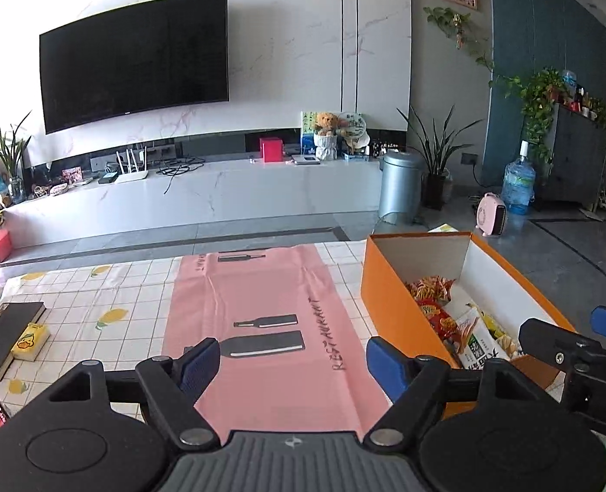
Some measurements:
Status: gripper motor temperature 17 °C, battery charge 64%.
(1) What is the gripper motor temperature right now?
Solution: 17 °C
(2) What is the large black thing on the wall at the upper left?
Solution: It's a flat-screen television.
(3) How far is the orange box @ 396,319 from me, looking through this camera? Round it. Use a full sentence.
Solution: From where the picture was taken, the orange box @ 396,319 is about 41 centimeters away.
(4) how far is it the white checked cloth @ 118,297 to the orange box @ 396,319
Round it. Use a full sentence.
Solution: distance from the white checked cloth @ 118,297 to the orange box @ 396,319 is roughly 50 centimeters
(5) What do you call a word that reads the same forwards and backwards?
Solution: A palindrome
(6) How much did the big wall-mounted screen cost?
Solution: I can't tell its price from a photo.
(7) Is the grey bin @ 398,187 farther from the camera than the yellow pack @ 32,343?
Solution: yes
(8) Which is closer to where the photo was taken from, the spot at pixel 298,374 or the pink mat @ 266,319? Use a full sentence.
Solution: Of the pink mat @ 266,319 and the spot at pixel 298,374, the one nearer the lens is the spot at pixel 298,374.
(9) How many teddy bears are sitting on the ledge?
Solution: There is one teddy bear.
